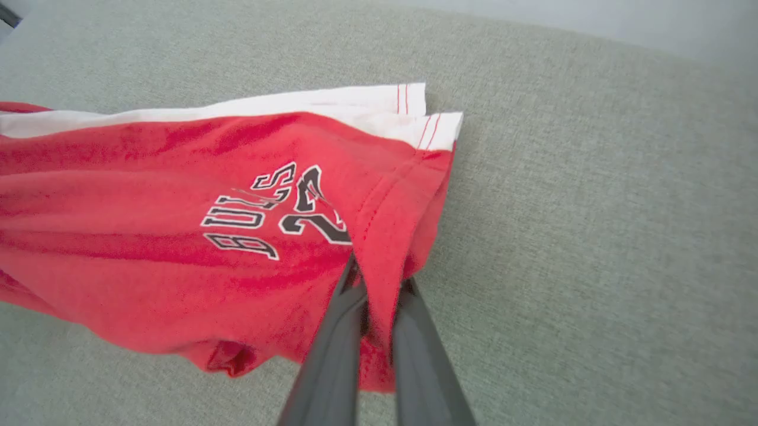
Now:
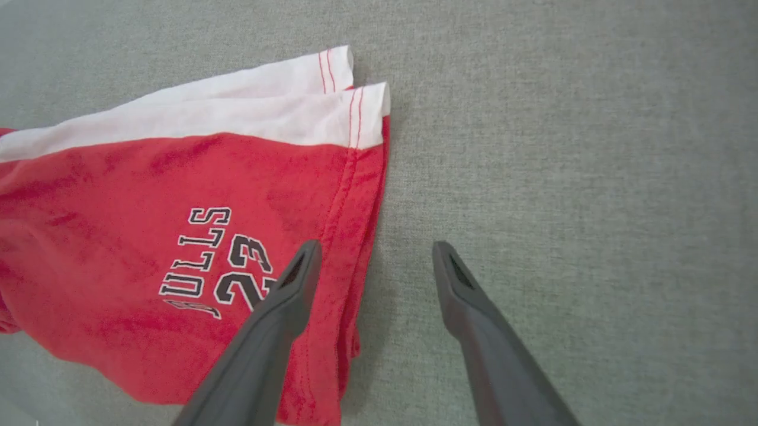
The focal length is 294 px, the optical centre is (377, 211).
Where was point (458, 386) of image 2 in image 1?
out of view
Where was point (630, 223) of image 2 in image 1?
out of view
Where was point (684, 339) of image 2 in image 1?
out of view
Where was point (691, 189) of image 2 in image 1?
out of view
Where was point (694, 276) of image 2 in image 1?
out of view
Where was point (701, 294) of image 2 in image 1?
out of view
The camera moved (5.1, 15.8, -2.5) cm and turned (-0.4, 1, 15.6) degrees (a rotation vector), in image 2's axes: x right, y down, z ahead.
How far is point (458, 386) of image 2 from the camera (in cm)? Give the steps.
In image 1: out of view, so can't triangulate
Depth: about 11.9 cm
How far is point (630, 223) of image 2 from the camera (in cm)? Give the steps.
In image 1: out of view, so can't triangulate
Depth: about 11.6 cm
